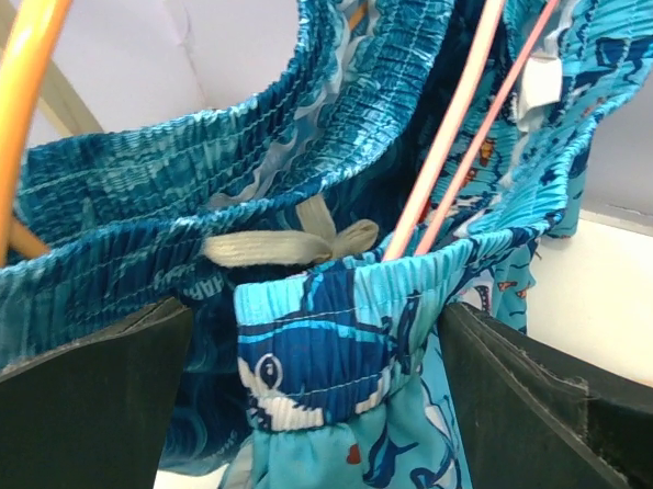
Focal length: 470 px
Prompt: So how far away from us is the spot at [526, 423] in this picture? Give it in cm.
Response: ~8.6 cm.

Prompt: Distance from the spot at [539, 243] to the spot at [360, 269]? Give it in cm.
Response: ~54.2 cm.

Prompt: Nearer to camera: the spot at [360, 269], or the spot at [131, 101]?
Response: The spot at [360, 269].

